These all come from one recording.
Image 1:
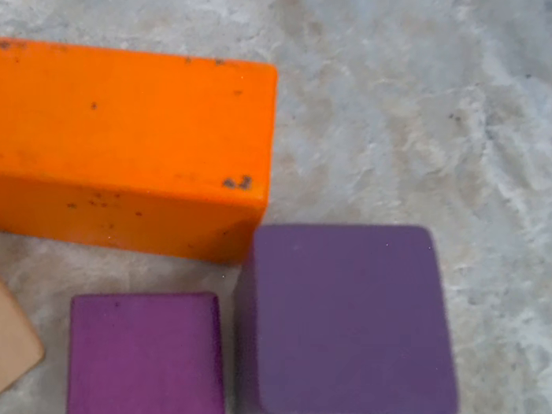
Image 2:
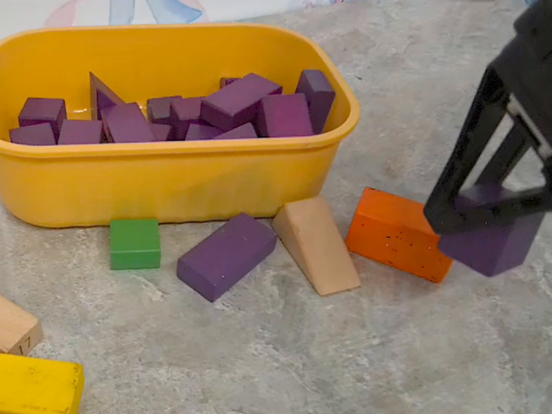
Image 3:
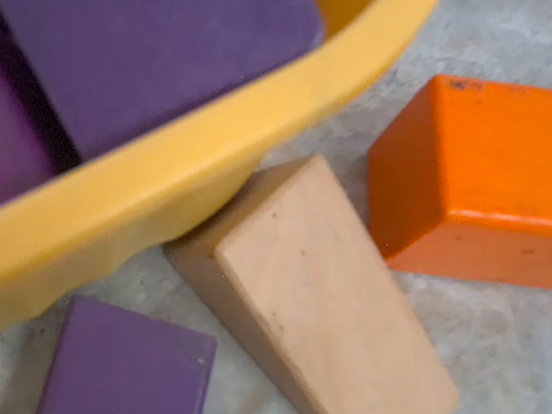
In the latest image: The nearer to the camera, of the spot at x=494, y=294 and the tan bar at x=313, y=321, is the tan bar at x=313, y=321.
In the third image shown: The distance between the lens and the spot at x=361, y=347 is 11cm.
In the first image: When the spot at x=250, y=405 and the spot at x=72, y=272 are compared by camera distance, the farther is the spot at x=72, y=272.
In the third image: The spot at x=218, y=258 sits 9cm from the camera.
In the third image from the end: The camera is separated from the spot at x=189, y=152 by 10cm.
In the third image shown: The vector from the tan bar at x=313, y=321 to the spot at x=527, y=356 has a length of 6cm.
